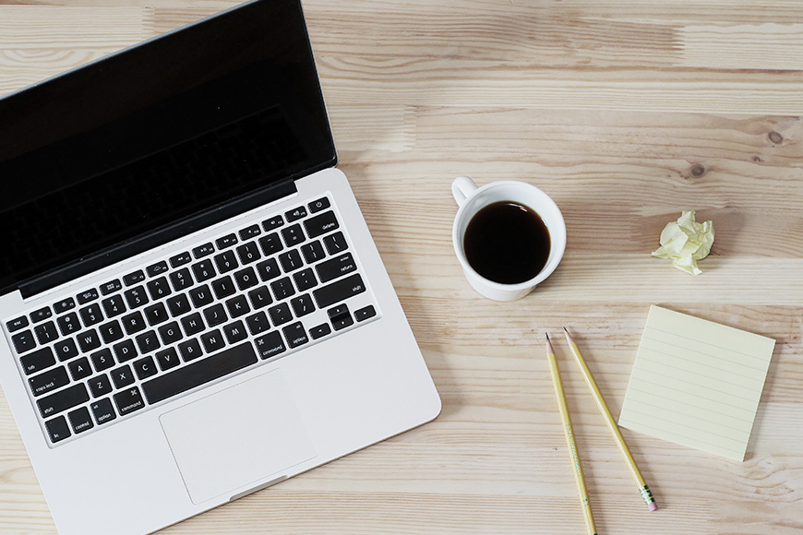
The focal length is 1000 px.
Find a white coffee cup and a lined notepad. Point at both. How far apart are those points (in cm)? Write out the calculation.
White coffee cup: pixel (514, 195), depth ≈ 76.5 cm
Lined notepad: pixel (697, 384), depth ≈ 79.3 cm
Offset across the image ≈ 20.9 cm
Depth offset = 79.3 − 76.5 = 2.8 cm
Total distance = √(offset across the image² + depth offset²) = √(20.9² + 2.8²) = 21.1 cm
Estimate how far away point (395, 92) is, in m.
0.85
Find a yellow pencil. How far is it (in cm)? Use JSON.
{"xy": [611, 423], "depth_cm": 78.6}
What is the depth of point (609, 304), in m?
0.81
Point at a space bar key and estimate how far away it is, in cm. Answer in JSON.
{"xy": [199, 373], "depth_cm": 78.1}
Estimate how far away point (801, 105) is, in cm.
84.1
